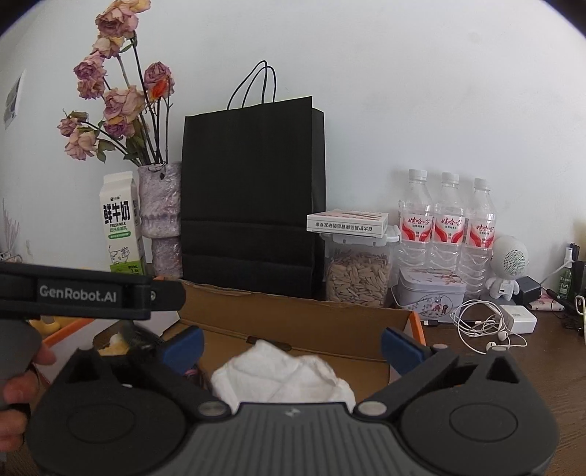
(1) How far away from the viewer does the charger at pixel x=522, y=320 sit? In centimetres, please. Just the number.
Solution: 30.0
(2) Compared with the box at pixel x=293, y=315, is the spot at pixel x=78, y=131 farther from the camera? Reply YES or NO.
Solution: YES
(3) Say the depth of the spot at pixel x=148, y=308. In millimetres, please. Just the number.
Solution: 103
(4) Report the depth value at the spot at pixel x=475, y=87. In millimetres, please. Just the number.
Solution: 346
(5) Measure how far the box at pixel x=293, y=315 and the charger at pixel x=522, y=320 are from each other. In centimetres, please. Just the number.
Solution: 35.0
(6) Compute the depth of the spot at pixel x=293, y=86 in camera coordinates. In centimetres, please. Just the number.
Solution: 44.7
